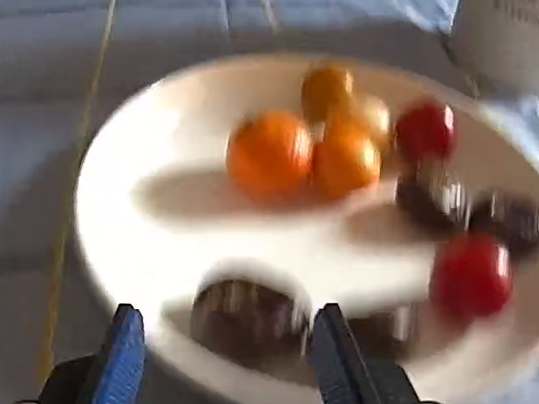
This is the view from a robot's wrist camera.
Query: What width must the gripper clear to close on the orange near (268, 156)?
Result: I'd estimate 4.3 cm.
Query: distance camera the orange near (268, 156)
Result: Approximately 25.7 cm.
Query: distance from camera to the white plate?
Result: Roughly 25.9 cm.
